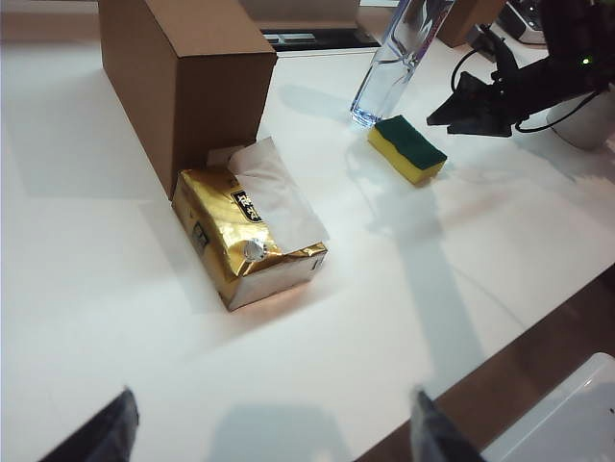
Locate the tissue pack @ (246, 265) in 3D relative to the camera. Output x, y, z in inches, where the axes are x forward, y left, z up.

[15.1, 2.4, -1.1]

